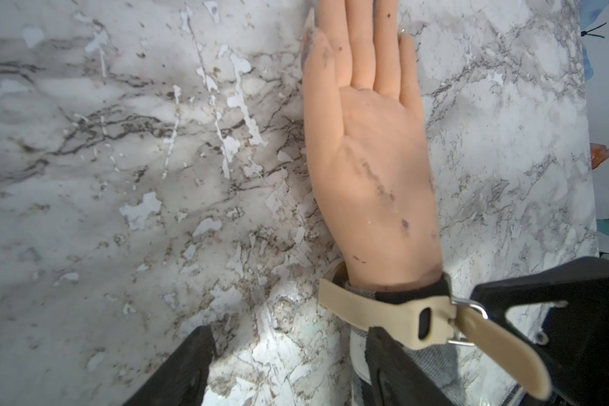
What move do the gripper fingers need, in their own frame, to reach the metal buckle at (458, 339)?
right: 84 mm, down: 16 mm, forward: 9 mm
